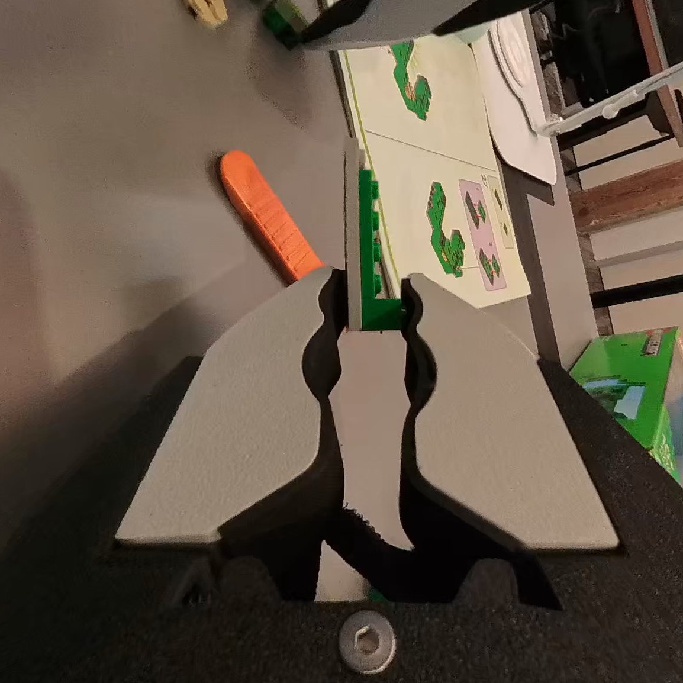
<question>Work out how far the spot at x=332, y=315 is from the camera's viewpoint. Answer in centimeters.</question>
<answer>around 11.5 centimetres</answer>
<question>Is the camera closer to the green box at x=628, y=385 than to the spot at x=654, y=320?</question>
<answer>yep</answer>
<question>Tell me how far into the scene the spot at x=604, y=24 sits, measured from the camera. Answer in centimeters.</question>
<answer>around 140.3 centimetres</answer>
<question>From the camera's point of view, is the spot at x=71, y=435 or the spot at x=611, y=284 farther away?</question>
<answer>the spot at x=611, y=284</answer>
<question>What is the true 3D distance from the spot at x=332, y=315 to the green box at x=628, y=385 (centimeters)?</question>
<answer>around 28.8 centimetres</answer>
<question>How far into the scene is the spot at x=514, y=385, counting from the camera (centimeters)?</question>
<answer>around 8.7 centimetres</answer>
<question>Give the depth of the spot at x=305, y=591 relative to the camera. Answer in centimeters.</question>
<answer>around 15.9 centimetres</answer>
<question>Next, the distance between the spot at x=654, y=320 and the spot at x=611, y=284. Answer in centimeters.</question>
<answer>around 38.6 centimetres</answer>
